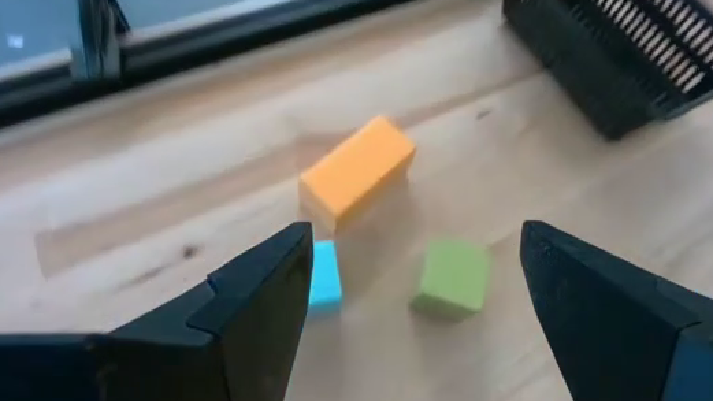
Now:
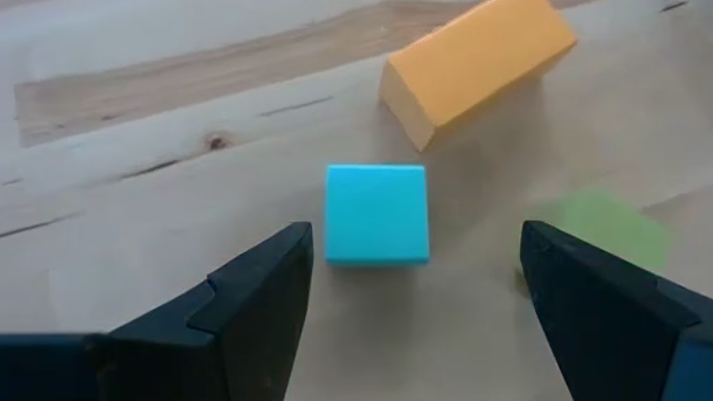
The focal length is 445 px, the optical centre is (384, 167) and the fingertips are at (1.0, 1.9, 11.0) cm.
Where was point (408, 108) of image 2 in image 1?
[318, 207]
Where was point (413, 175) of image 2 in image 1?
[326, 246]
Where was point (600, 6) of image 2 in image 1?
[434, 122]
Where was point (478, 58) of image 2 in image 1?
[356, 168]
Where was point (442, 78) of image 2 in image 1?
[336, 183]
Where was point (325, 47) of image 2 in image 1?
[256, 176]
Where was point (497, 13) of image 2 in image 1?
[364, 137]
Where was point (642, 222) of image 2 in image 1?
[486, 256]
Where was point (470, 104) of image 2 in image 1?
[355, 197]
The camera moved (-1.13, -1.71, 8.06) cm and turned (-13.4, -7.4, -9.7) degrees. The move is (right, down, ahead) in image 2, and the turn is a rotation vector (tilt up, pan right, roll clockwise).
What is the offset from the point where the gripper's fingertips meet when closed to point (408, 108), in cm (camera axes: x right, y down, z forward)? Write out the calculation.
Match in image 1: (318, 207)
Lens distortion: small
Corrected for the turn = (318, 207) rotated by (13.4, 7.4, 9.7) degrees = (379, 96)
Parallax in x = 379 - 408 = -29 px
Pixels from centre = 379 - 384 = -5 px
Depth = (focal length * move right - pixels from centre * move ahead) / parallax = (445 * (-1.13) - (-5) * 8.06) / (-29) = (-502.85 - (-40.3)) / (-29) = -462.55 / (-29) = 16.0 cm
Right of the camera = (x - centre x) * depth / focal length = (408 - 384) * 16.0 / 445 = 0.9 cm
Down from the camera = (y - centre y) * depth / focal length = (108 - 167) * 16.0 / 445 = -2.1 cm
From the fingertips = (right, down, depth) - fingertips = (0.9, -2.1, 16.0) - (1.0, 1.9, 11.0) = (-0.1, -4.0, 5.0) cm
Between the fingers? no
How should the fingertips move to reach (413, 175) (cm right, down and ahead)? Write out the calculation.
Match in image 1: (326, 246)
Lens distortion: small
Corrected for the turn = (326, 246) rotated by (13.4, 7.4, 9.7) degrees = (381, 135)
Parallax in y = 135 - 175 = -40 px
Pixels from centre = 135 - 167 = -32 px
Depth = (focal length * move down - pixels from centre * move ahead) / parallax = (445 * (-1.71) - (-32) * 8.06) / (-40) = (-760.95 - (-257.92)) / (-40) = -503.03 / (-40) = 12.6 cm
Right of the camera = (x - centre x) * depth / focal length = (413 - 384) * 12.6 / 445 = 0.8 cm
Down from the camera = (y - centre y) * depth / focal length = (175 - 167) * 12.6 / 445 = 0.2 cm
From the fingertips = (right, down, depth) - fingertips = (0.8, 0.2, 12.6) - (1.0, 1.9, 11.0) = (-0.2, -1.7, 1.6) cm
Between the fingers? no
